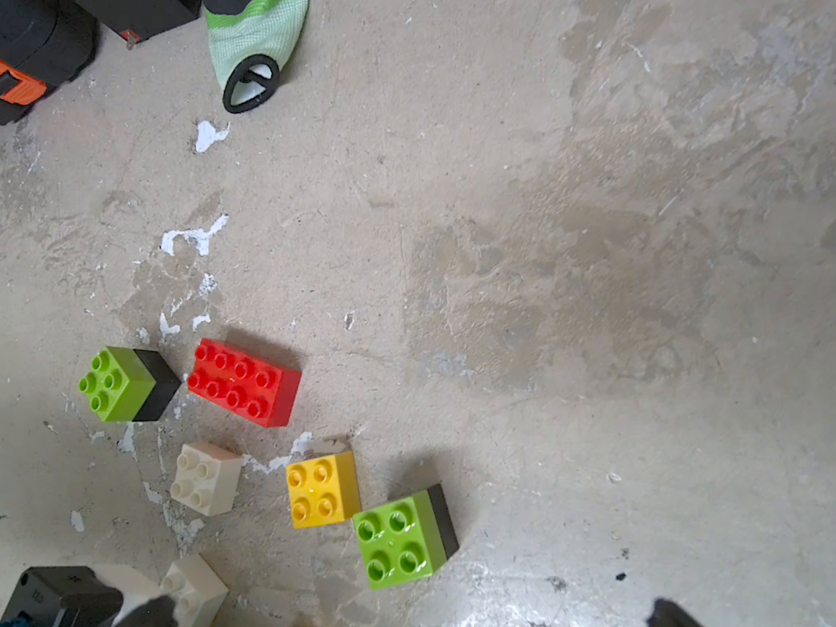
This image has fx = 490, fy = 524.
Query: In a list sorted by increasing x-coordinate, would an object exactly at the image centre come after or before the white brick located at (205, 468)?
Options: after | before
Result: after
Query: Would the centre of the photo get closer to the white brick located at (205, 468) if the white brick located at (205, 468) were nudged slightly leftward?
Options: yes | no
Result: no
